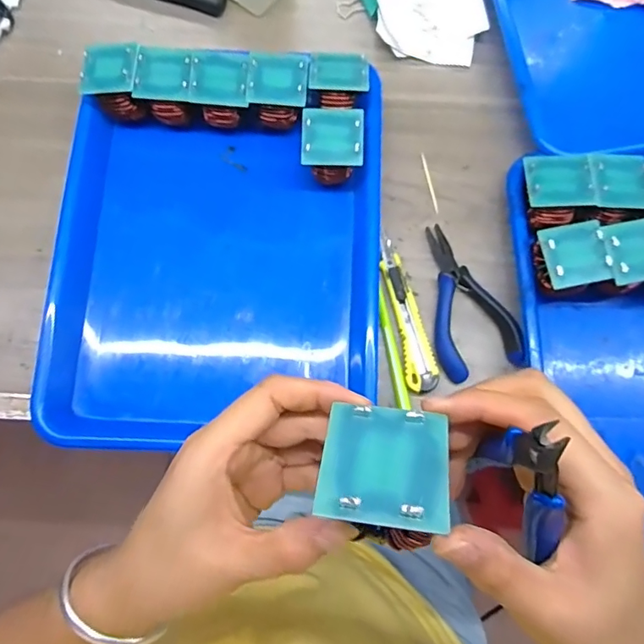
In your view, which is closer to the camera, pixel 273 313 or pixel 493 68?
pixel 273 313

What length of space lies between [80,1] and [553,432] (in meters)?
0.551

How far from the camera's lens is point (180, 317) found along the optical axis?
1.272 feet

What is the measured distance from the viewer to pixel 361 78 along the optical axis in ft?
1.255

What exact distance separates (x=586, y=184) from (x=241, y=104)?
27.1 cm

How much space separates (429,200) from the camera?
412mm

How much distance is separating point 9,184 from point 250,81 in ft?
0.774

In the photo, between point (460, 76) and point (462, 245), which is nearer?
point (462, 245)

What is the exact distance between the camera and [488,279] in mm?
392

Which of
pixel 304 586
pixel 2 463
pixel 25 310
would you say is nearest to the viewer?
pixel 304 586

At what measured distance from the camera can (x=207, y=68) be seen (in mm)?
385

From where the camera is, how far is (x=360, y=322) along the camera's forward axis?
0.368 meters

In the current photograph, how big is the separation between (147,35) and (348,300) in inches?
12.59

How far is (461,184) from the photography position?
16.25 inches

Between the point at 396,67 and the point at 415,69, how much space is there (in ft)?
0.057

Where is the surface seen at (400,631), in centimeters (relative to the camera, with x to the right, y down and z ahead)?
(5.9, 23.4, 35.9)

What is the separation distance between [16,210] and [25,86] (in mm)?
119

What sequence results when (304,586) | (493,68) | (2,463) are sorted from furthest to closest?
1. (2,463)
2. (493,68)
3. (304,586)

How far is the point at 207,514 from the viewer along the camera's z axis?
18.5 cm

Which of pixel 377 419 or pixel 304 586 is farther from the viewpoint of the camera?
pixel 304 586

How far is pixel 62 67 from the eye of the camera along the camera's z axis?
44.2cm

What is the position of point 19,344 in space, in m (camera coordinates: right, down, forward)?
(-0.245, 0.019, 0.385)

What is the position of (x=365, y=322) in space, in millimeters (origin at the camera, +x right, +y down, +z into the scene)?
(33, 0, 364)
